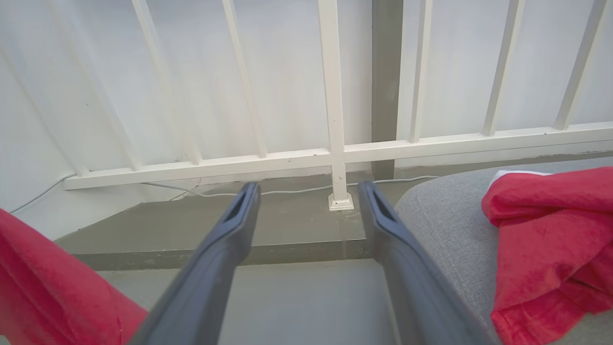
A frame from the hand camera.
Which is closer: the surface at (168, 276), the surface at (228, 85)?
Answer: surface at (168, 276)
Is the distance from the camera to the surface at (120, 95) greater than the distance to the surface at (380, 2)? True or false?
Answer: True
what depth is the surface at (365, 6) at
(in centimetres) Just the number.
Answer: 71.7
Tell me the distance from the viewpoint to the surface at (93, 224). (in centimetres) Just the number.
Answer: 83.6
